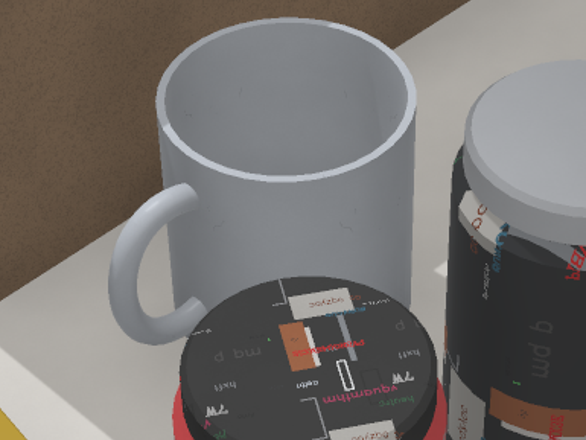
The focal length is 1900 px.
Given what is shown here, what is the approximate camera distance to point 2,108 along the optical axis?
2.225ft

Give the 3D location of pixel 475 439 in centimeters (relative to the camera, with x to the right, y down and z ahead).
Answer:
(6.0, 7.2, 62.3)

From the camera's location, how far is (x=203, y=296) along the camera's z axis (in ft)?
2.239

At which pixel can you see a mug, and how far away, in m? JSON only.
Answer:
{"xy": [279, 128], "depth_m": 0.727}

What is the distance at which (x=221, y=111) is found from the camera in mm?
711

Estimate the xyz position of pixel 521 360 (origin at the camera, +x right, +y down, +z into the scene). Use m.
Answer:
(0.070, 0.043, 0.584)

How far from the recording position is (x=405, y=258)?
2.269ft

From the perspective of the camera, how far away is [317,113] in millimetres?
720

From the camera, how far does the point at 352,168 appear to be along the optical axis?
633 mm

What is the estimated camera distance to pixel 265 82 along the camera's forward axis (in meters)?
0.711

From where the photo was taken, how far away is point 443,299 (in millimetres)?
725

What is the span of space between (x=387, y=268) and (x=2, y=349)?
0.487 feet
